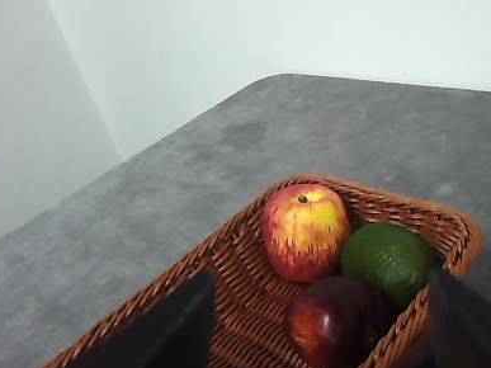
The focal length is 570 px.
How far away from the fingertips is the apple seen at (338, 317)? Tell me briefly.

The apple seen at (338, 317) sits 23.0 cm from the gripper's fingertips.

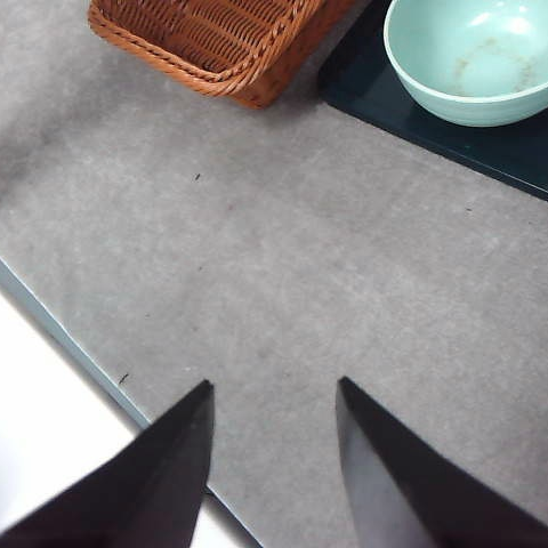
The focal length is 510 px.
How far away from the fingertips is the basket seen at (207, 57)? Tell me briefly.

The basket seen at (207, 57) sits 36.9 cm from the gripper's fingertips.

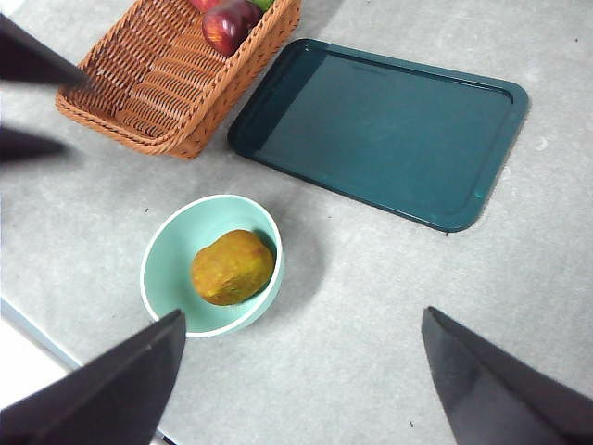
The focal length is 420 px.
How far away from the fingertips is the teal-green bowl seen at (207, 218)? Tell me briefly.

The teal-green bowl seen at (207, 218) sits 27.1 cm from the gripper's fingertips.

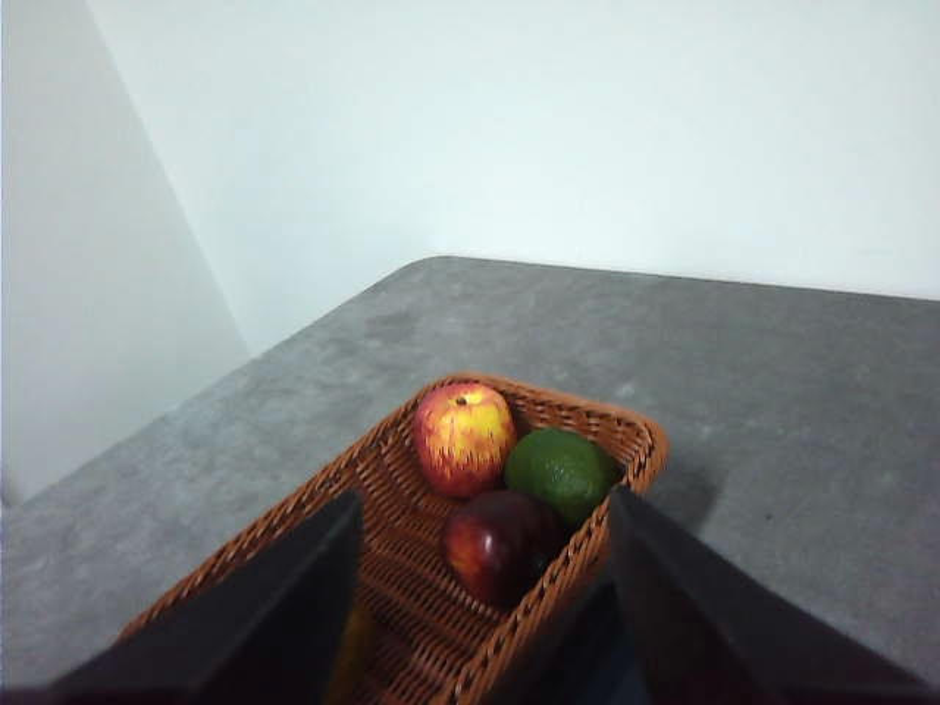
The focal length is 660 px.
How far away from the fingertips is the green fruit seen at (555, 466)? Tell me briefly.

The green fruit seen at (555, 466) sits 26.5 cm from the gripper's fingertips.

